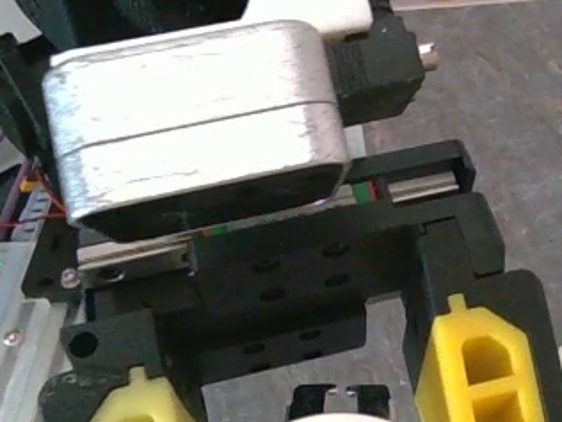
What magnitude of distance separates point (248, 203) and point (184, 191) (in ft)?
0.055

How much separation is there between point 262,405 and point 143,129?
1.047ft

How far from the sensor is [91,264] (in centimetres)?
16.7

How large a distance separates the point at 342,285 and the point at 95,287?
5.9 cm

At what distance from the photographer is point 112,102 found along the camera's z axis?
10.3 cm

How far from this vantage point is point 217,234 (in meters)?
0.160

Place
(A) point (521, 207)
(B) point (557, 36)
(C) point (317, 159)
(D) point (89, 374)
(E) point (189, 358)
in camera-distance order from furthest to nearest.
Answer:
(B) point (557, 36) > (A) point (521, 207) > (E) point (189, 358) > (D) point (89, 374) > (C) point (317, 159)

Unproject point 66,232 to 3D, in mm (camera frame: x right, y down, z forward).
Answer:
(-149, 15, 508)

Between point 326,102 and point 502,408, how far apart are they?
0.289 feet

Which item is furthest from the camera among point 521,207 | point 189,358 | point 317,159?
point 521,207

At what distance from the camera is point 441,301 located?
0.501 ft

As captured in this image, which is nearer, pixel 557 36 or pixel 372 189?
pixel 372 189

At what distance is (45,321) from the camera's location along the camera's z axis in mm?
463

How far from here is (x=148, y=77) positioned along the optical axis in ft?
0.338

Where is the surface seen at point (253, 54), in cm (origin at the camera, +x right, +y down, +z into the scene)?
(-0.4, -2.3, 10.2)

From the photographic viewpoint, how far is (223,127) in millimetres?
102

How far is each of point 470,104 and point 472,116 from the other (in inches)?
0.64

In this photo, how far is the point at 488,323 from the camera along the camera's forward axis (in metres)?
0.151

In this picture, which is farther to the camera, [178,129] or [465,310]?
[465,310]

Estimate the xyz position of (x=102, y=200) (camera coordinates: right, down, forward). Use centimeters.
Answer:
(-2.5, -0.1, 10.1)

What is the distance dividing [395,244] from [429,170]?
2.1 cm

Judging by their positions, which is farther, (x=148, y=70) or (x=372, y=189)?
(x=372, y=189)

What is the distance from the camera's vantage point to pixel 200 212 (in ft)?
0.373
